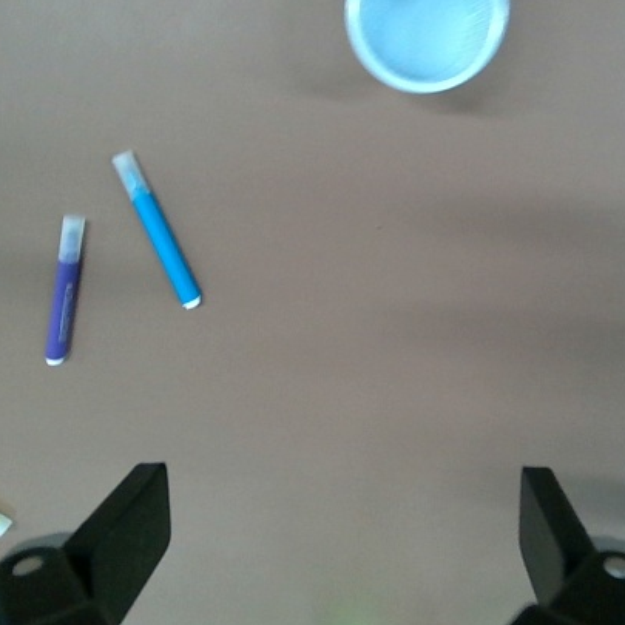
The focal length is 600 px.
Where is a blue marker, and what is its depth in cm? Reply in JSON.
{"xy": [145, 204], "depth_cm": 46.2}
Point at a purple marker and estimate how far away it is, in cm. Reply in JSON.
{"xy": [73, 224], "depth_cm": 47.1}
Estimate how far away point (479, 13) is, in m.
0.390
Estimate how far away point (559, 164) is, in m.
0.464
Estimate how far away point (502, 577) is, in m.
0.590
